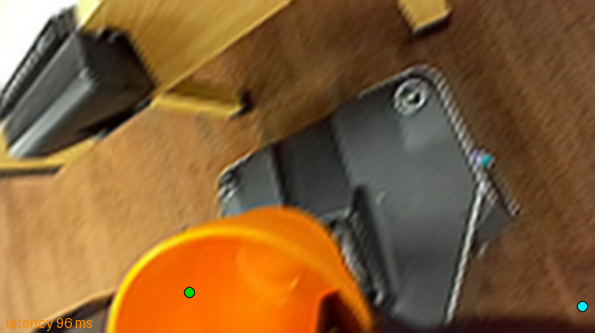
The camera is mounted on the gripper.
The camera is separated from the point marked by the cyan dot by 0.692m.
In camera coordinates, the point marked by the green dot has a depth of 0.150m.
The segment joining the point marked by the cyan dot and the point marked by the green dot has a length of 0.896m.
